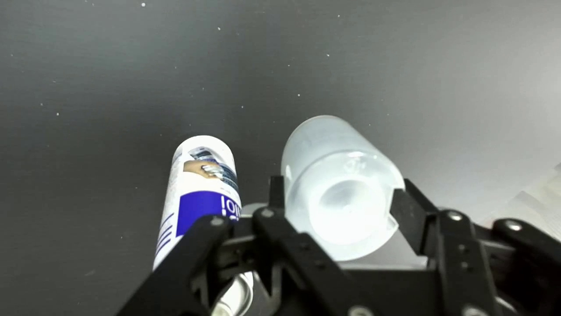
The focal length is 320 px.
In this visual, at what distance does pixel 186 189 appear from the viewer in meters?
0.235

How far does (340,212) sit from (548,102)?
375 millimetres

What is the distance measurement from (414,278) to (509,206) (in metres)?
0.452

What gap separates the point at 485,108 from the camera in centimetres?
37.1

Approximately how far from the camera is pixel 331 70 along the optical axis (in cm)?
31.1

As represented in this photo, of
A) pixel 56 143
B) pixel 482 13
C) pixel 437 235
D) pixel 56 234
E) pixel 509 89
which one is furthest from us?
pixel 509 89

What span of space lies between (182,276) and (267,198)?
0.926ft

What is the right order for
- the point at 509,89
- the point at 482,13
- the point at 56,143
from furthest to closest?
1. the point at 509,89
2. the point at 482,13
3. the point at 56,143

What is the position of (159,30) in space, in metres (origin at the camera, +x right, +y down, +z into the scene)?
(-0.100, -0.106, 0.264)

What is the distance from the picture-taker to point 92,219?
0.336 m

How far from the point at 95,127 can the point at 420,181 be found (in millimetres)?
366

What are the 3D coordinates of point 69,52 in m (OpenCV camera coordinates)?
(-0.171, -0.086, 0.258)

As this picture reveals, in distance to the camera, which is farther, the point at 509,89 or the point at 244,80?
the point at 509,89

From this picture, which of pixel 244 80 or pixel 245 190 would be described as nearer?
pixel 244 80

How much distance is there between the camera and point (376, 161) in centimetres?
16.0

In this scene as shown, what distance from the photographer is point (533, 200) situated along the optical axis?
45.6 centimetres

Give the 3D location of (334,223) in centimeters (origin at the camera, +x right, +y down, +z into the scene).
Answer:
(2.7, 3.3, 16.8)

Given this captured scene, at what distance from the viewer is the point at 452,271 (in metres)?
0.086

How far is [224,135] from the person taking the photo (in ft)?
1.052

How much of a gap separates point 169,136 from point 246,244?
0.224 meters

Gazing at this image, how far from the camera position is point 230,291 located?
0.591 ft

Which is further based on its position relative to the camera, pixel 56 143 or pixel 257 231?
pixel 56 143

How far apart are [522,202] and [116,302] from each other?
0.556 meters
